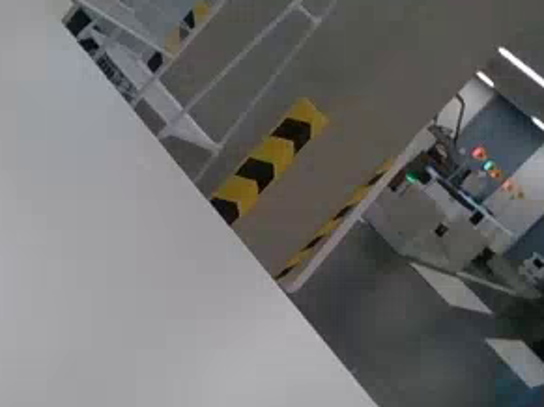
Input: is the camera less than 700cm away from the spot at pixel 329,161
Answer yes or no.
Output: Yes.
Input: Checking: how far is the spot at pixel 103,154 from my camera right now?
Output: 60cm.
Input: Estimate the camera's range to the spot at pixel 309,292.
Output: 379cm.
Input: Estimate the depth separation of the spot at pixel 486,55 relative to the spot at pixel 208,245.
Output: 235cm.
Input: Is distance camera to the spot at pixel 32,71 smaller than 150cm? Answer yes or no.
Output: Yes.
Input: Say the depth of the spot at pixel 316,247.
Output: 331cm.
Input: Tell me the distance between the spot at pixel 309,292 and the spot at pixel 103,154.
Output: 324cm.
